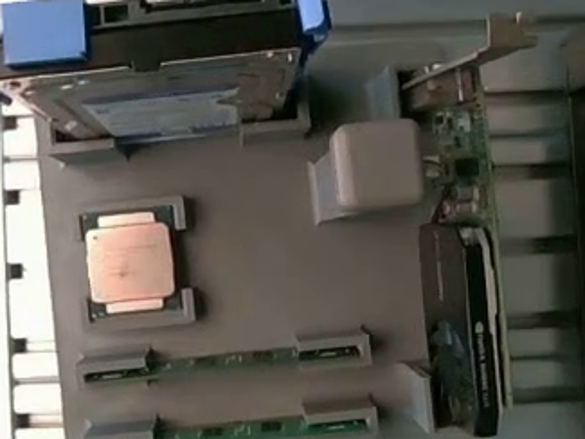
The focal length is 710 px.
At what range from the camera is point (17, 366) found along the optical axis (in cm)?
36.7

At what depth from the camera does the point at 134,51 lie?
0.22 meters

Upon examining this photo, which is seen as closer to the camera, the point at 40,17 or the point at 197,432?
the point at 40,17

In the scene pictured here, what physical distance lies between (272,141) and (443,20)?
0.12 m

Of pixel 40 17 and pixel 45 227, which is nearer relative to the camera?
pixel 40 17

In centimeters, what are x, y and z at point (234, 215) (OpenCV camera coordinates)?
(-3.1, -0.2, 37.0)

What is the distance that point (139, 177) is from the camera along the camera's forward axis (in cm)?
36.7

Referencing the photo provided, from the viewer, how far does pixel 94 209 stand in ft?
1.16

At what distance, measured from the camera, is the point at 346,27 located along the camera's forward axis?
15.33 inches

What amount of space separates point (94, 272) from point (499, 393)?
19.7cm

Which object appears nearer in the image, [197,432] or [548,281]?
[197,432]

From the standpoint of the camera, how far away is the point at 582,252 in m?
0.38

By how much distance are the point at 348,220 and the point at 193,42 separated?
172mm

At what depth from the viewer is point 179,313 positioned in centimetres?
35.6

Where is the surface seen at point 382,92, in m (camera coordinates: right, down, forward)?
(0.044, -0.063, 0.355)

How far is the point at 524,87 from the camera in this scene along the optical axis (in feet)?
1.29

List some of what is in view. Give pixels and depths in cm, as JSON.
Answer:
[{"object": "square processor", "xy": [134, 265], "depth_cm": 35.1}, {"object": "ram", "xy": [229, 434], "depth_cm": 35.3}, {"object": "hard drive", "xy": [148, 63], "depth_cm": 22.2}, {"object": "expansion card", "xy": [463, 261], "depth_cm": 30.4}, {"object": "grey holder", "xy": [265, 261], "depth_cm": 37.1}]

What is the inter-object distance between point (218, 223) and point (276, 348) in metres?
0.07
